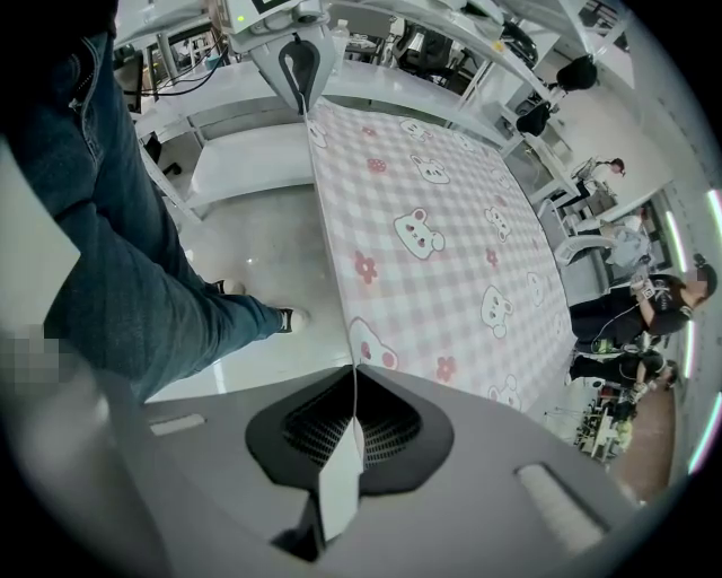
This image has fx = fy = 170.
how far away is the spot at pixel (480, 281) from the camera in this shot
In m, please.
0.263 m

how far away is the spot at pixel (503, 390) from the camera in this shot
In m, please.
0.206 m

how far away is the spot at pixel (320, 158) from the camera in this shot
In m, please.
0.213 m

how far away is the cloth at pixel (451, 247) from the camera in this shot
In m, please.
0.265 m

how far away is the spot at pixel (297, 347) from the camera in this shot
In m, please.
0.778 m

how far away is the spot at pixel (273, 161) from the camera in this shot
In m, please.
0.778 m

